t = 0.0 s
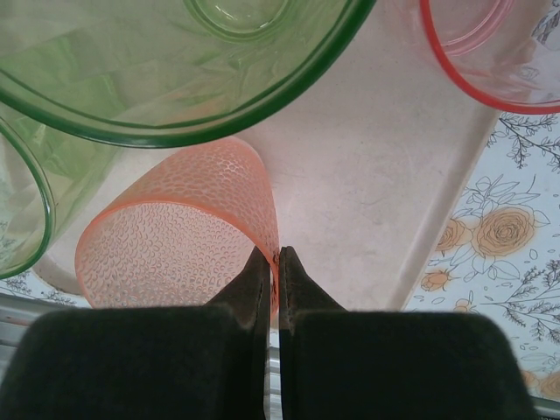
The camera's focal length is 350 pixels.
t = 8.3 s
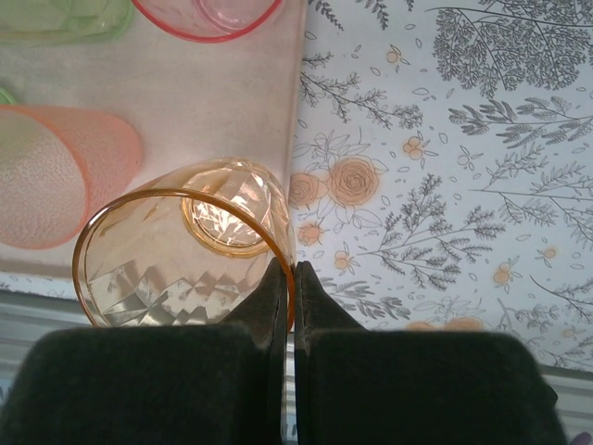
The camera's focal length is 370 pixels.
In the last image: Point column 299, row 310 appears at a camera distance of 93 mm.
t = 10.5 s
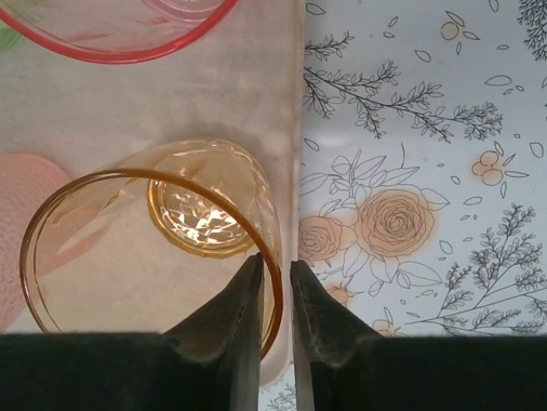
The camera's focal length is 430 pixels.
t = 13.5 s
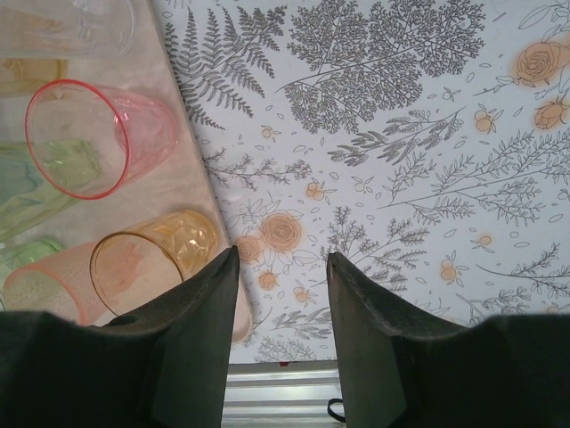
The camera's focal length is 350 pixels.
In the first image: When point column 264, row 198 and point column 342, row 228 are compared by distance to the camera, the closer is point column 264, row 198.
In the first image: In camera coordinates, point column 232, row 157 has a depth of 161 mm.
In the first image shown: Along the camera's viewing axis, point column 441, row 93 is 186 mm out.
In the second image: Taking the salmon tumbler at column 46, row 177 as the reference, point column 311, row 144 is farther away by 92 mm.
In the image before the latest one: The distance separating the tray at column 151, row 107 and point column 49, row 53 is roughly 52 mm.
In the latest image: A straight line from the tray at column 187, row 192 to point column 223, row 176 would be 40 mm long.
